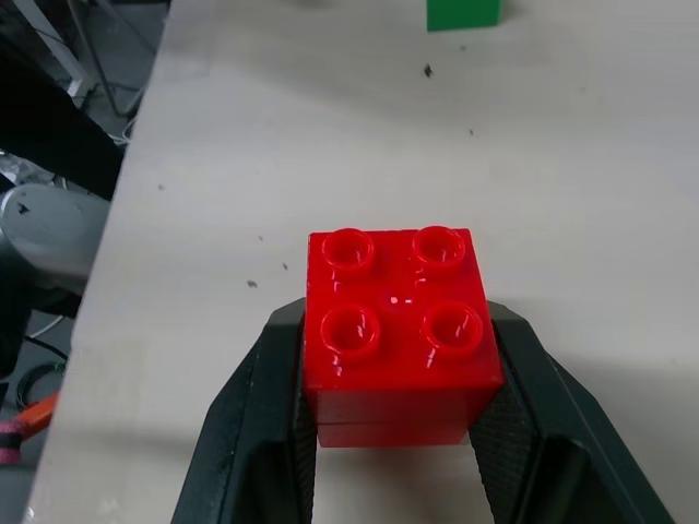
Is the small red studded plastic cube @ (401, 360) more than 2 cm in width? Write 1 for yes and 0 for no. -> 1
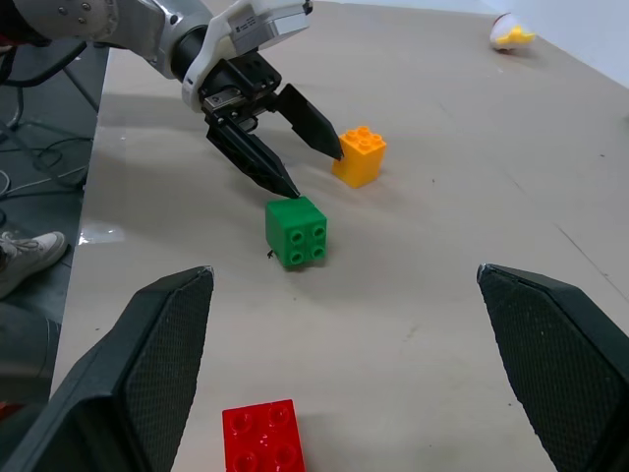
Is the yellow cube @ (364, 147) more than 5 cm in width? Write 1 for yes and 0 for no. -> 0
